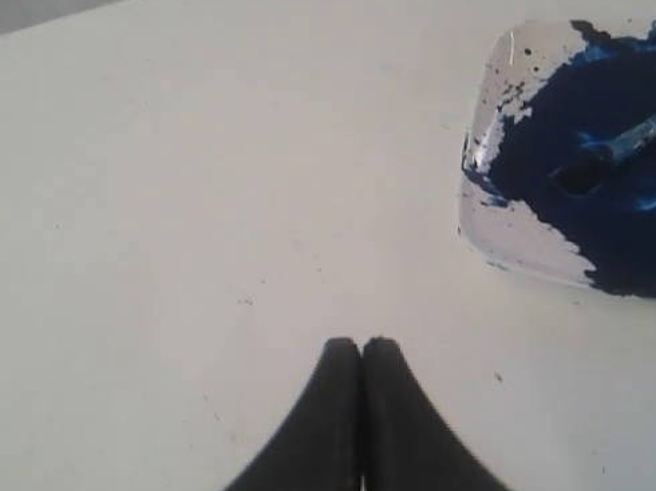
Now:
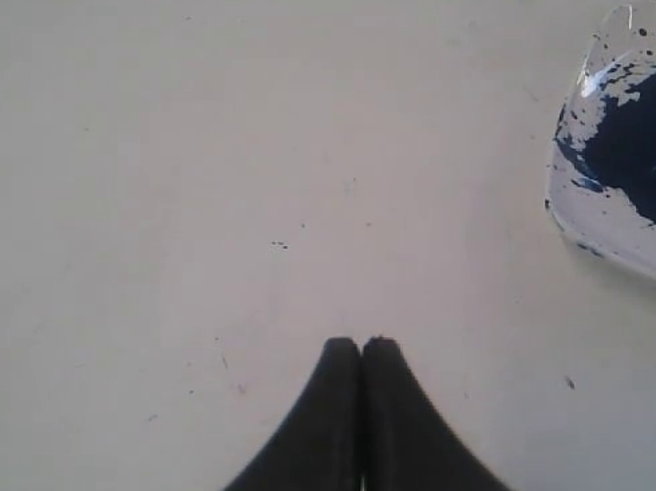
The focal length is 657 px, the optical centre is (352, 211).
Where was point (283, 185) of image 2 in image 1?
[241, 246]
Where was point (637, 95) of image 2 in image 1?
[530, 111]
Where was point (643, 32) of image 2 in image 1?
[528, 52]
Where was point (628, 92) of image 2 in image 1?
[522, 109]
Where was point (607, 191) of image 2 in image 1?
[511, 205]
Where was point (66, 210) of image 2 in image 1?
[57, 305]
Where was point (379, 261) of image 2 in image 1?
[332, 301]
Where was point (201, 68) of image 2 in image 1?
[152, 148]
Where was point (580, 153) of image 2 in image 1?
[485, 174]
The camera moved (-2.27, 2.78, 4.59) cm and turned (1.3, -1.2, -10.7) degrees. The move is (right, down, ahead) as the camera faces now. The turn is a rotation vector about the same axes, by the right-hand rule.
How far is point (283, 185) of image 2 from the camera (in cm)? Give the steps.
Same point in image 1: (241, 246)
Lens distortion: small
With the camera's turn undone = (241, 246) rotated by (-1.3, 1.2, 10.7) degrees = (249, 241)
Shift in y = 241 − 185 = 56 px
Pixels from centre = 241 − 211 = 30 px
Depth = (focal length × move down − pixels from centre × move ahead) ÷ shift = (657 × 2.78 − 30 × 4.59) ÷ 56 = (1826.46 − 137.7) ÷ 56 = 1688.76 ÷ 56 = 30.2 cm
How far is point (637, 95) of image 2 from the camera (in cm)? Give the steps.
Same point in image 1: (530, 111)
Lens distortion: small
With the camera's turn undone = (530, 111) rotated by (-1.3, 1.2, 10.7) degrees = (558, 162)
Shift in x = 558 − 637 = -79 px
Pixels from centre = 558 − 352 = 206 px
Depth = (focal length × move right − pixels from centre × move ahead) ÷ shift = (657 × (-2.27) − 206 × 4.59) ÷ (-79) = (-1491.39 − 945.54) ÷ (-79) = -2436.93 ÷ (-79) = 30.8 cm
